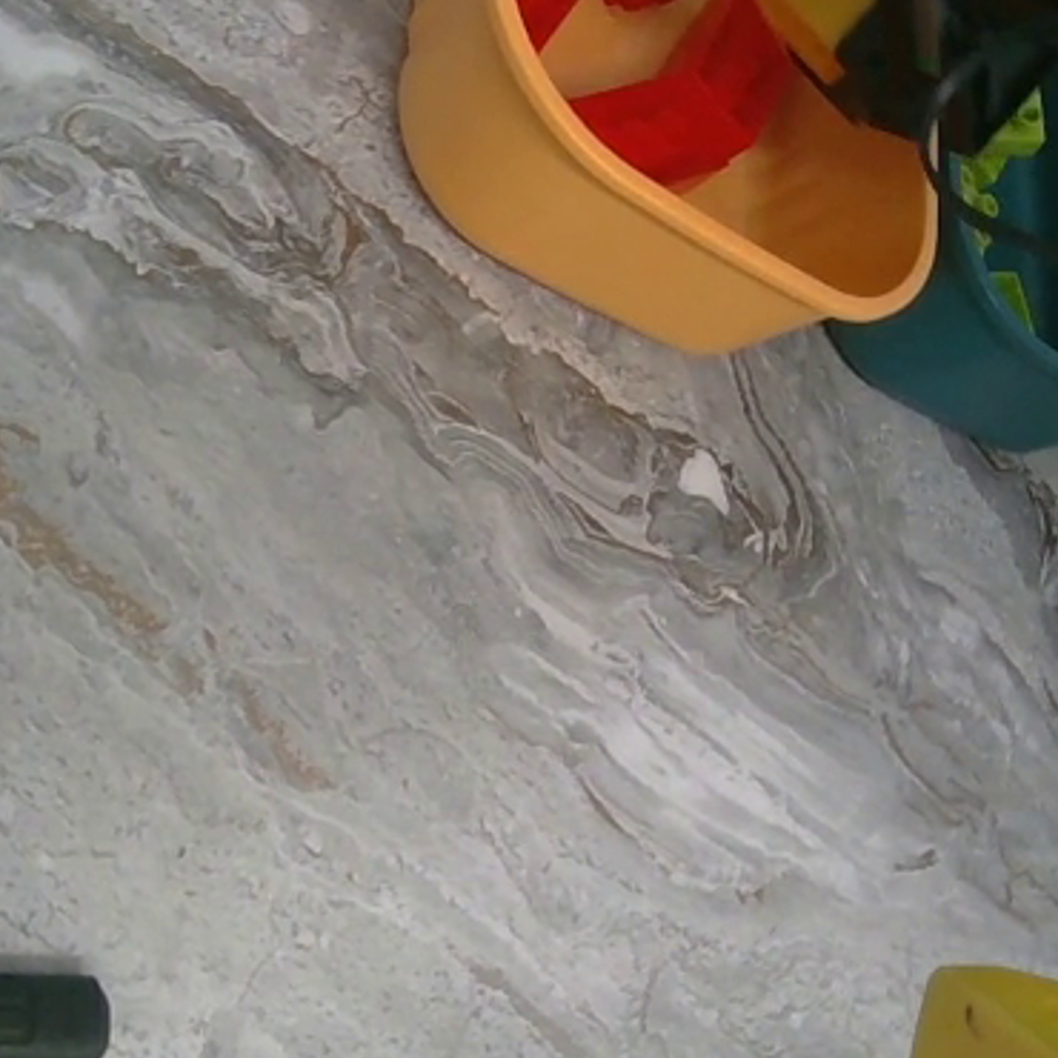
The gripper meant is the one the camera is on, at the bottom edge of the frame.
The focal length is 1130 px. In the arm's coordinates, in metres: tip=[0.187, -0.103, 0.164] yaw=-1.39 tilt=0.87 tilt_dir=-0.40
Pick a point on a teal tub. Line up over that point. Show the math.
Teal tub: pixel (1030, 398)
Going straight down, the gripper lands at: (14, 949)
Offset right in the image ≈ 0.290 m
Offset up in the image ≈ 0.164 m
Image right, in the arm's axes = (cos(yaw), sin(yaw)) = (cos(-1.39), sin(-1.39)) = (0.180, -0.984)
Image up, in the arm's axes = (-sin(yaw), cos(yaw)) = (0.984, 0.180)
Move = offset right · image right + offset up · image up = 0.290 · (0.180, -0.984) + 0.164 · (0.984, 0.180) = (0.214, -0.256) m
Target = tip + move = (0.187, -0.103) + (0.214, -0.256) = (0.401, -0.359) m
Length of the move = √(0.214² + (-0.256)²) = 0.334 m
Lined up before moving (within 0.02 m)? 0.334 ≥ 0.02, so no
